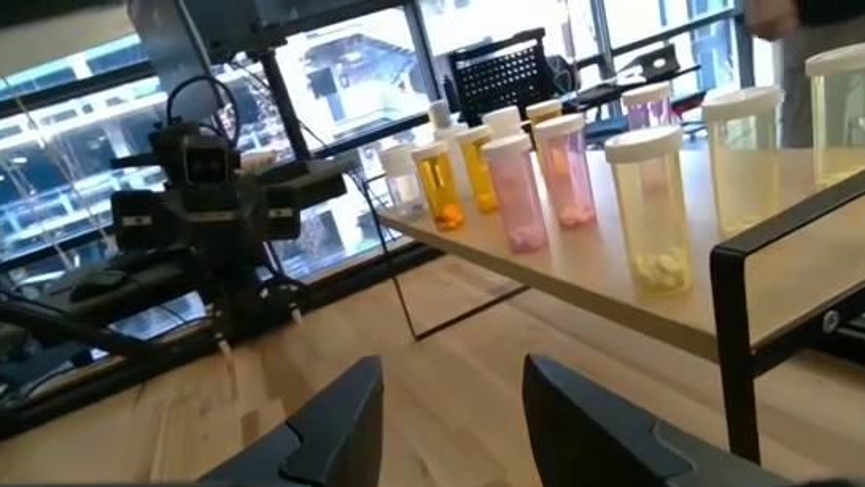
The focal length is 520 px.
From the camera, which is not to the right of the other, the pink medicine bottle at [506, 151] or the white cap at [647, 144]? the pink medicine bottle
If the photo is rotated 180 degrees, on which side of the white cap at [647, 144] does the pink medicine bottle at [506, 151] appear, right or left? right
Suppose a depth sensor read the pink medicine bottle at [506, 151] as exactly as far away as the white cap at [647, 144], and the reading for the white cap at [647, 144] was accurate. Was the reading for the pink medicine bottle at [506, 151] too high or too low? too low
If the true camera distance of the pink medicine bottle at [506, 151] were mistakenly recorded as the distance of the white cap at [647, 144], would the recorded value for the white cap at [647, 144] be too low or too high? too high
